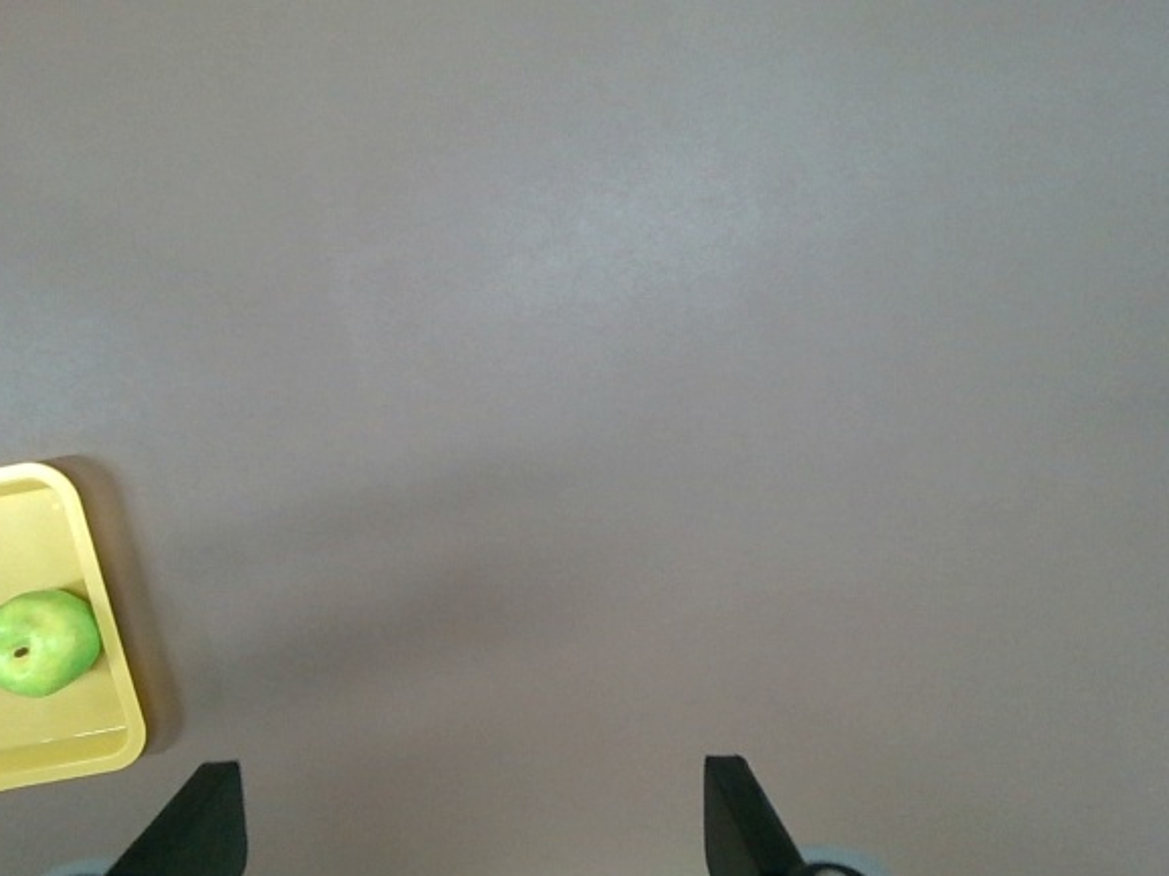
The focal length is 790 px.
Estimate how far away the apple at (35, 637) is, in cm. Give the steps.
True span ≈ 7.7 cm
Edges: (15, 597), (60, 688)
Span in pixels = √((60 - 15)² + (688 - 597)²) = 102 px
Distance from the camera = focal length × true span / span in pixels = 790 × 7.7 / 102 = 59.6 cm
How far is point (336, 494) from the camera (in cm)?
63.2
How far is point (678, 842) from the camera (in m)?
0.686
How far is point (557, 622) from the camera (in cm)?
65.0
